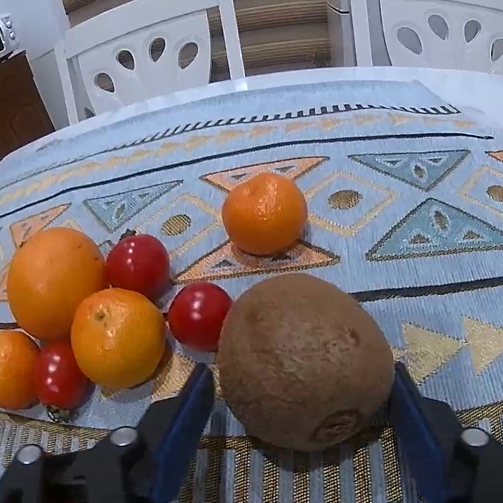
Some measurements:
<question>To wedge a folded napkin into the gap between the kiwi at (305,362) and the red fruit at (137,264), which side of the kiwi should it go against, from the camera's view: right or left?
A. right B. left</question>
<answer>B</answer>
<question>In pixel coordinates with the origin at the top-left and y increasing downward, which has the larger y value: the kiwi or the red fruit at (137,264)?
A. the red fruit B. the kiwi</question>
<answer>B</answer>
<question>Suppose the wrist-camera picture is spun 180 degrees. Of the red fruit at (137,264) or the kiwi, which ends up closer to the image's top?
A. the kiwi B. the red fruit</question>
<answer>A</answer>
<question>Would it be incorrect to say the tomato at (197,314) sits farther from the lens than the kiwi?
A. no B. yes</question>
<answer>A</answer>
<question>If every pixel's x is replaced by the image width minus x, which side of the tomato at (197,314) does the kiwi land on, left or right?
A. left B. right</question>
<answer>A</answer>
